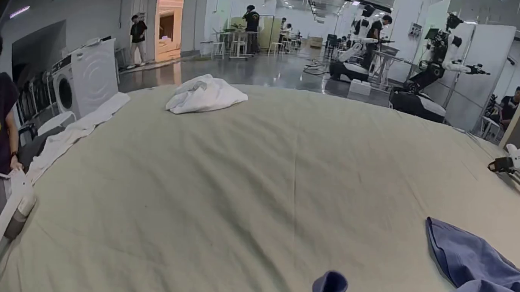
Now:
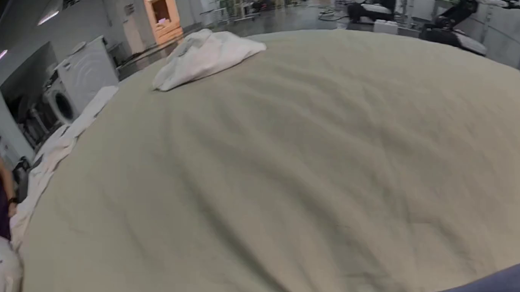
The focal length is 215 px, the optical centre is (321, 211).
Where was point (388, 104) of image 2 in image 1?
[311, 146]
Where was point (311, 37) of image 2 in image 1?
[281, 96]
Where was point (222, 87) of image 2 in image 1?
[217, 122]
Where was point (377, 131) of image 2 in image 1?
[298, 157]
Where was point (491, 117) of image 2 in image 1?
[383, 156]
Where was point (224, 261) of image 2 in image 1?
[214, 195]
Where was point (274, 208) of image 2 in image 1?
[240, 180]
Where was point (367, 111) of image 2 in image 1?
[297, 148]
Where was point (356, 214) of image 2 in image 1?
[276, 186]
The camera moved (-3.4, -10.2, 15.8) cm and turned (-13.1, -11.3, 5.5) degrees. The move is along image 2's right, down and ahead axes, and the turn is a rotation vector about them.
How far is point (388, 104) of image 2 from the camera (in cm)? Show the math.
In image 1: (311, 146)
Lens distortion: too large to triangulate
Depth ≈ 21.3 cm
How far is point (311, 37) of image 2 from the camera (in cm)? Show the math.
In image 1: (281, 96)
Lens distortion: too large to triangulate
Depth ≈ 40.0 cm
